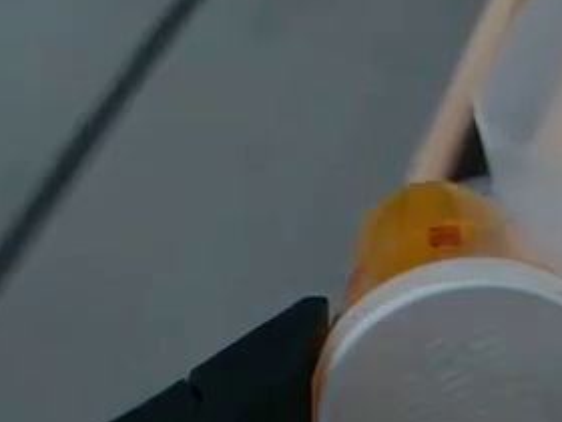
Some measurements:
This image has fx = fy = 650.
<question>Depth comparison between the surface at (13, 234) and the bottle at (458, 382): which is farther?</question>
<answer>the surface at (13, 234)</answer>
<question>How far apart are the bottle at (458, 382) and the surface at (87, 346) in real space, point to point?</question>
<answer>1.28 m</answer>
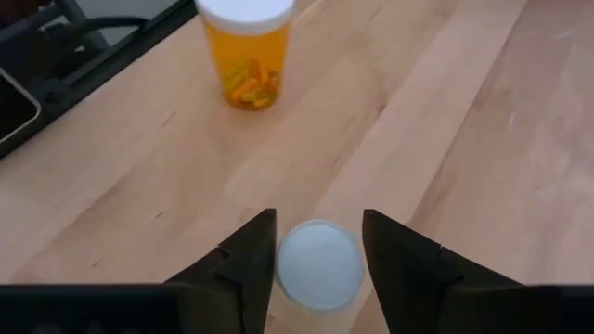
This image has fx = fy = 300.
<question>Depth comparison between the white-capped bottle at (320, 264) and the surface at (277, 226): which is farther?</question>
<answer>the surface at (277, 226)</answer>
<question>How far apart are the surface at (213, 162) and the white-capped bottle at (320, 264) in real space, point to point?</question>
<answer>0.10 m</answer>
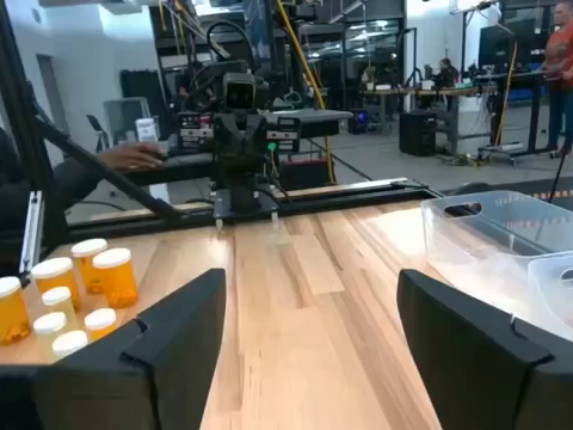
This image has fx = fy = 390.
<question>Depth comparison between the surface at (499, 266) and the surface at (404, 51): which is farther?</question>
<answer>the surface at (404, 51)</answer>
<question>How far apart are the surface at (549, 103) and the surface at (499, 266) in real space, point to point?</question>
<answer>4.57 m</answer>
